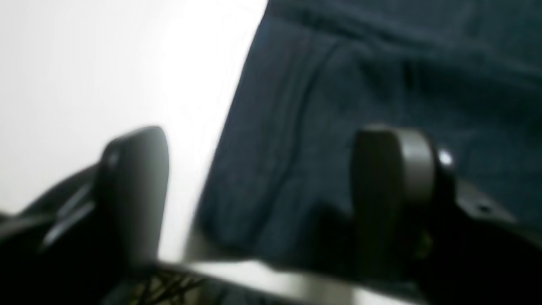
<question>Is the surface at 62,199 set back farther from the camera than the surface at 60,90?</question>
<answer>no</answer>
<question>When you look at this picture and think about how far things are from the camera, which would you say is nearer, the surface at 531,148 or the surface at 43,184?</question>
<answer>Should be the surface at 43,184.</answer>
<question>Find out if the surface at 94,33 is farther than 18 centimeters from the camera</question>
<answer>no</answer>
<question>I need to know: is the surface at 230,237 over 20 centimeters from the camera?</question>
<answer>no</answer>
